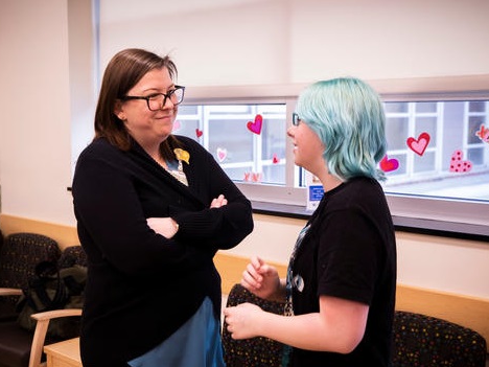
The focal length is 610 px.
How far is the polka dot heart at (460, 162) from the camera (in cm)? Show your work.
Edge pixels: (449, 165), (472, 165)
Actual size ≈ 9.6 cm
Apparent size = 472 - 449 = 23 px
Distance from the camera = focal length · actual size / apparent size = 610 · 9.6 / 23 = 254.6 cm
